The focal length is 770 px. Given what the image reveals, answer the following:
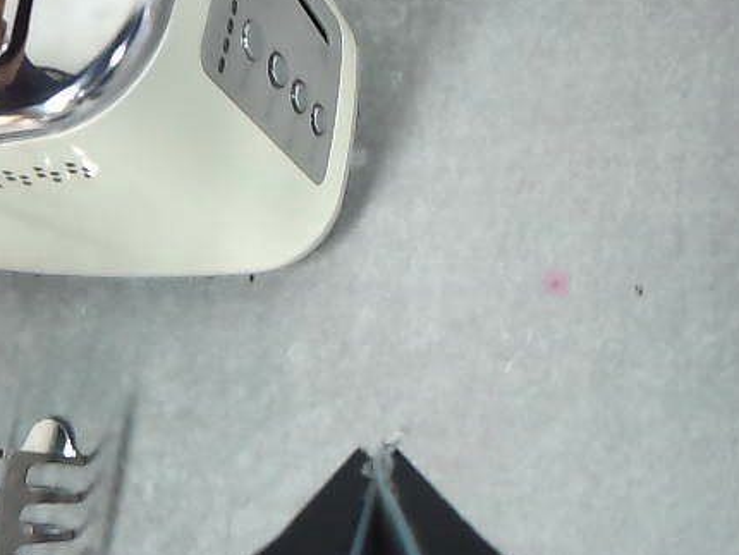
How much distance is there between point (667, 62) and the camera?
1.216 feet

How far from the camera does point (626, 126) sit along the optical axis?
368 millimetres

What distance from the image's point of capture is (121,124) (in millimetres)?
253

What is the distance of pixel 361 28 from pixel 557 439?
0.244 m

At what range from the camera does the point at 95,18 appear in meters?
0.244

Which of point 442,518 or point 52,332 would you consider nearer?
point 442,518

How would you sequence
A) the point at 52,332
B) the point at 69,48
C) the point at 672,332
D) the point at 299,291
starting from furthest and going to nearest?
the point at 52,332 > the point at 299,291 > the point at 672,332 > the point at 69,48

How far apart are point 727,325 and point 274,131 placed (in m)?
0.207

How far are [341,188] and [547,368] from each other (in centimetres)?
13.0

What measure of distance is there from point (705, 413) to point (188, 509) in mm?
249

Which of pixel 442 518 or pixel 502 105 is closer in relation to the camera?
pixel 442 518

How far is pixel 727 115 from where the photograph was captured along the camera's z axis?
354 millimetres

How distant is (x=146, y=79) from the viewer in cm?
24.7

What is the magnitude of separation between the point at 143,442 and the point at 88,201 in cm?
15.7

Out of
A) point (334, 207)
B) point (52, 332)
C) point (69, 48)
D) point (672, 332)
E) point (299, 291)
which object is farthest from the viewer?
point (52, 332)

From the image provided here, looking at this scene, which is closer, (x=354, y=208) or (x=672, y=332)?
(x=672, y=332)

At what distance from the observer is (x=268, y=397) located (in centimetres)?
38.9

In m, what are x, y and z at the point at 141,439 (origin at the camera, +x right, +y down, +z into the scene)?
(-0.119, 0.085, 0.406)

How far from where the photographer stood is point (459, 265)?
0.376m

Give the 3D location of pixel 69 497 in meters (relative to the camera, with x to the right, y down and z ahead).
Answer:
(-0.157, 0.115, 0.406)

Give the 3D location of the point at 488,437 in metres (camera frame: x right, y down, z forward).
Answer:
(0.054, 0.073, 0.348)

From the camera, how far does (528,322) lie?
14.06 inches

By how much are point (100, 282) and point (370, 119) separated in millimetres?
177
